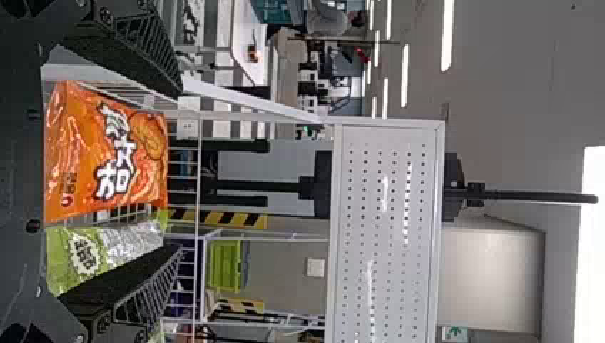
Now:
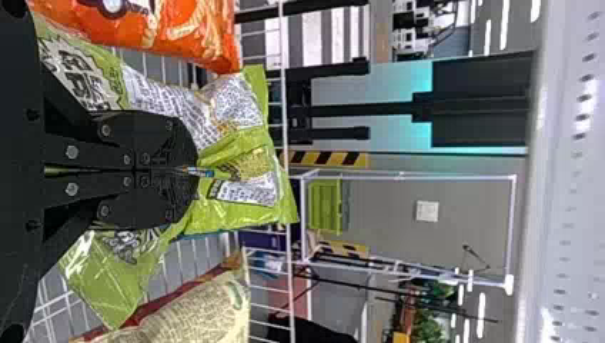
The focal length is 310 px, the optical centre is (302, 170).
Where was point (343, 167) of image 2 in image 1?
[244, 228]
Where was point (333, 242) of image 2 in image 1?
[231, 299]
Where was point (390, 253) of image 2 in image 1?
[284, 308]
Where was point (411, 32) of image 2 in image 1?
[313, 99]
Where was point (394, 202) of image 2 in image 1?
[288, 259]
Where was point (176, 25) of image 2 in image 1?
[139, 193]
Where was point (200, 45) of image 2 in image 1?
[147, 197]
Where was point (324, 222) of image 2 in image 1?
[224, 280]
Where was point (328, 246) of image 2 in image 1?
[227, 303]
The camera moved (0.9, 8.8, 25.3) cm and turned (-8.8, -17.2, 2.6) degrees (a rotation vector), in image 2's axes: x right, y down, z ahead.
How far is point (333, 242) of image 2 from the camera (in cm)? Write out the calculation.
Match in image 1: (231, 299)
Lens distortion: small
With the camera's turn undone = (231, 299) rotated by (8.8, 17.2, -2.6) degrees = (331, 245)
Disparity in y = 245 - 242 = 3 px, too small to triangulate
Depth by eye: about 221.0 cm
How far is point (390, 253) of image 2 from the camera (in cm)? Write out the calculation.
Match in image 1: (284, 308)
Lens distortion: small
With the camera's turn undone = (284, 308) rotated by (8.8, 17.2, -2.6) degrees = (382, 256)
Disparity in x = 382 - 390 = -8 px, too small to triangulate
Depth by eye: about 205.9 cm
